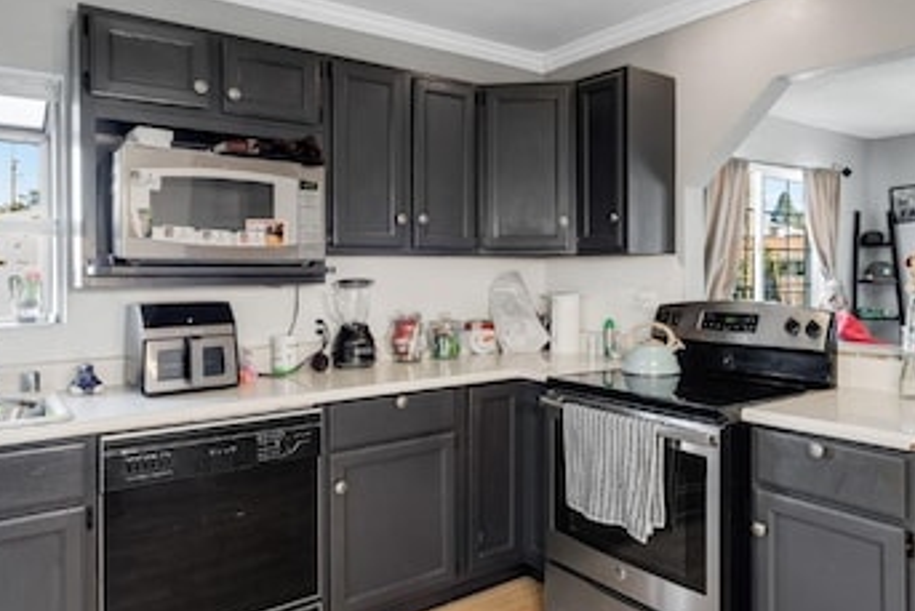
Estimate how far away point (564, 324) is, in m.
3.582
